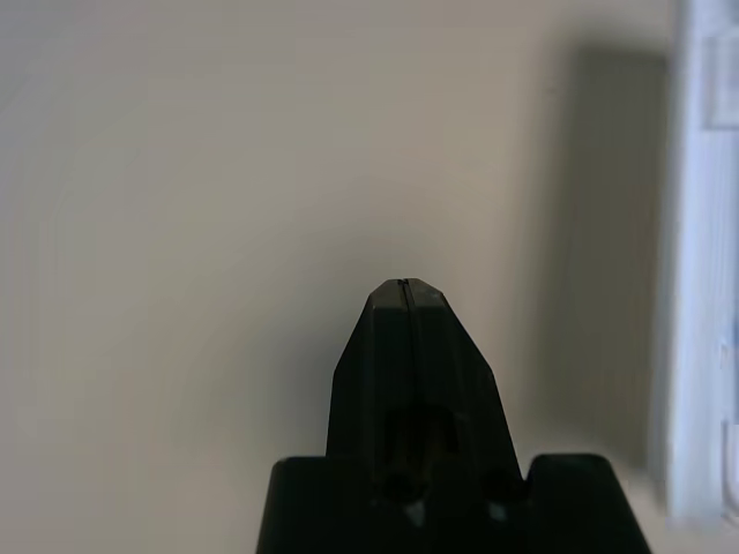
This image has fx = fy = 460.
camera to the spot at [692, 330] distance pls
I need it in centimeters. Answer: About 15.8 cm from the camera.
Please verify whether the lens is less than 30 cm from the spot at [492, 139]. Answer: yep
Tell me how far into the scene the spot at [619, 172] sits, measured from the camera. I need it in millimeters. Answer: Estimated at 198 mm.
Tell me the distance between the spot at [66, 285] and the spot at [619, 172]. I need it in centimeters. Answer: About 26.8 cm.
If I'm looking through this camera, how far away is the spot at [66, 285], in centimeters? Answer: 22.8 cm, roughly.
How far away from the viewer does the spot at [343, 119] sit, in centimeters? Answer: Somewhere near 23.1 cm.
